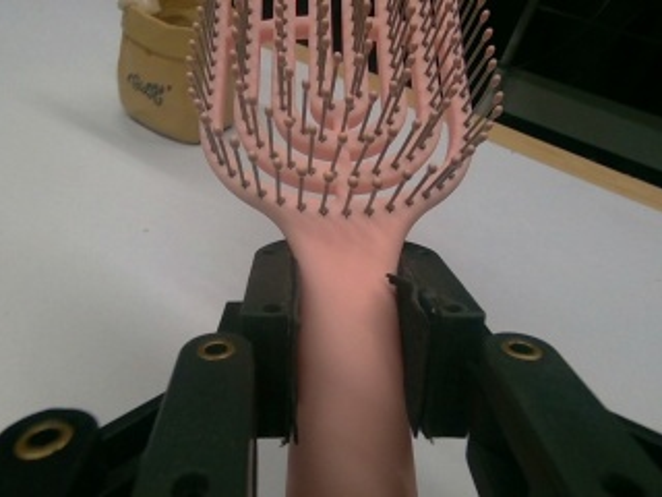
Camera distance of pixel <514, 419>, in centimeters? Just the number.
6.0
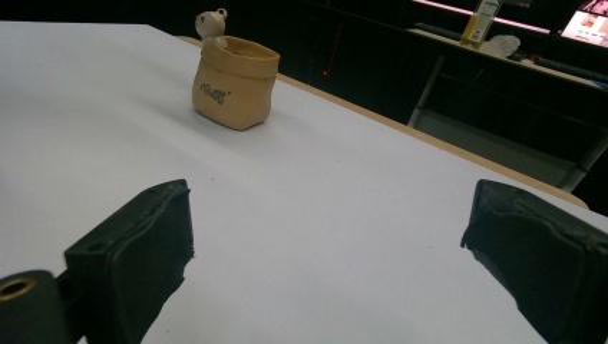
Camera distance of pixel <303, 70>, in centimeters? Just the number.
188.1
